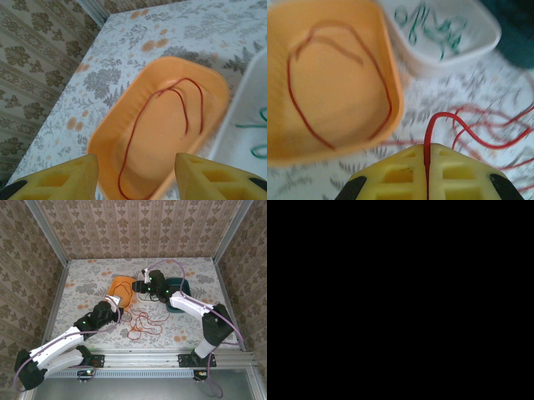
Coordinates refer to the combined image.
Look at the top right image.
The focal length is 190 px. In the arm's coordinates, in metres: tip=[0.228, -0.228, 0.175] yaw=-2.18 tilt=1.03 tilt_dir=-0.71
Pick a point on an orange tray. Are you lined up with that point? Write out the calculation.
Orange tray: pixel (394, 90)
Spot straight below the gripper: (406, 185)
Error right in the picture ≈ -0.023 m
Error up in the picture ≈ 0.102 m
Picture right, in the arm's axes = (cos(yaw), sin(yaw)) = (cos(-2.18), sin(-2.18)) = (-0.572, -0.820)
Picture up, in the arm's axes = (-sin(yaw), cos(yaw)) = (0.820, -0.572)
Move = error right · picture right + error up · picture up = -0.023 · (-0.572, -0.820) + 0.102 · (0.820, -0.572) = (0.097, -0.039) m
Target = tip + move = (0.228, -0.228) + (0.097, -0.039) = (0.325, -0.267) m
Length of the move = √(0.097² + (-0.039)²) = 0.105 m
Lined up (within 0.02 m)? 0.105 ≥ 0.02, so no
